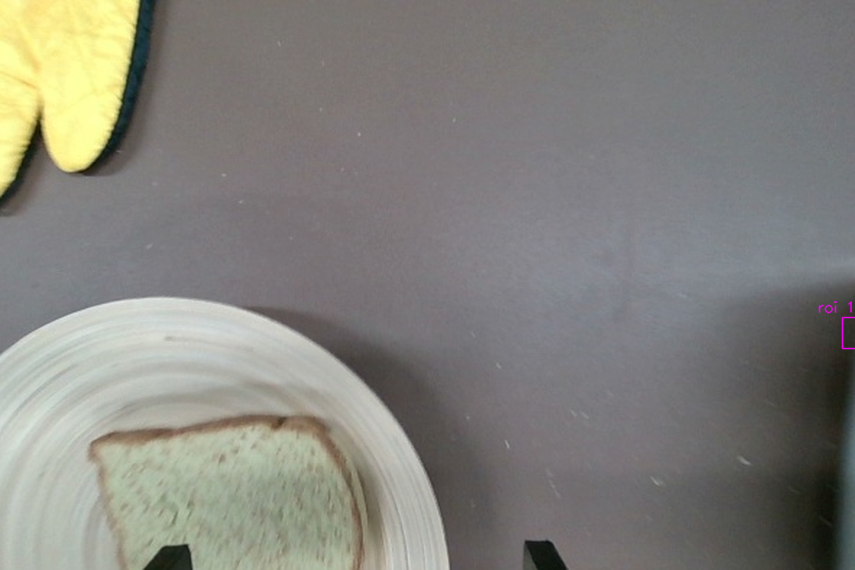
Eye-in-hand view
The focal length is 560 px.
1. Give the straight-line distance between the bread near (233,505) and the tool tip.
The bread near (233,505) is 160 millimeters away.
